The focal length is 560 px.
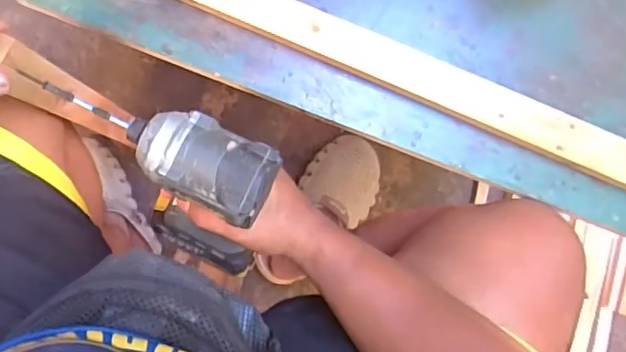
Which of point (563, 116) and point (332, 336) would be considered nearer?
point (332, 336)

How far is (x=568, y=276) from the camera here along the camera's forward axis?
0.539m

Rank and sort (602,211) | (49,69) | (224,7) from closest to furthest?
(49,69), (224,7), (602,211)

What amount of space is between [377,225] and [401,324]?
281 millimetres

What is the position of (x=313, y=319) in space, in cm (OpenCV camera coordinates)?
(-0.3, 11.6, 48.5)

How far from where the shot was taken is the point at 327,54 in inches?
21.72

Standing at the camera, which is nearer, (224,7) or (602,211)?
(224,7)

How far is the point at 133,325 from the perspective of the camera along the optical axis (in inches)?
15.60

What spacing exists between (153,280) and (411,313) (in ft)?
0.595

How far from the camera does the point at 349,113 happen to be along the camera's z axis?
0.566 meters

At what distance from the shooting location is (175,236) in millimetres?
561

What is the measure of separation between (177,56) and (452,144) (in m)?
0.289

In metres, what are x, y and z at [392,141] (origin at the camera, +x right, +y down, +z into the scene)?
(0.076, -0.036, 0.567)

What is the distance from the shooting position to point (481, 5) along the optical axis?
1.941 feet

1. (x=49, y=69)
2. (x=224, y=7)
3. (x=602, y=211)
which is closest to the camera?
(x=49, y=69)

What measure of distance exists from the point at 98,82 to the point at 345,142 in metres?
0.476

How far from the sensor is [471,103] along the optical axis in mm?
568

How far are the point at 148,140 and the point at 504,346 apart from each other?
273 millimetres

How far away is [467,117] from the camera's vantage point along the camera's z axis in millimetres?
579

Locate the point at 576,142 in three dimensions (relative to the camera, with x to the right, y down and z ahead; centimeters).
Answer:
(25.0, -3.6, 57.6)

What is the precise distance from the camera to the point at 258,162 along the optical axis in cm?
40.1

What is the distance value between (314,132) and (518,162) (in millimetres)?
479

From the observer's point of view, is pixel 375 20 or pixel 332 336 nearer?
pixel 332 336
